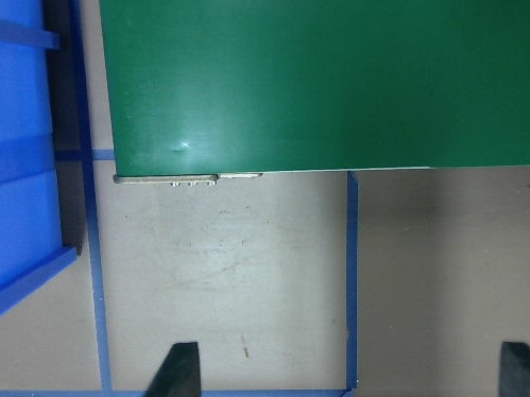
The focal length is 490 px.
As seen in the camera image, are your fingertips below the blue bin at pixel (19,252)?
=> Yes.
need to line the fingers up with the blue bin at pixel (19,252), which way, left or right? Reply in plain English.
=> Left, as far as I can tell.
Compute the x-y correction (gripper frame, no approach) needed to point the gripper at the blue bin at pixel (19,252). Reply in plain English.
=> The gripper should go 24.7 centimetres left and 2.8 centimetres down.
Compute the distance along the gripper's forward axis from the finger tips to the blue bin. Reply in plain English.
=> 22.2 centimetres forward.
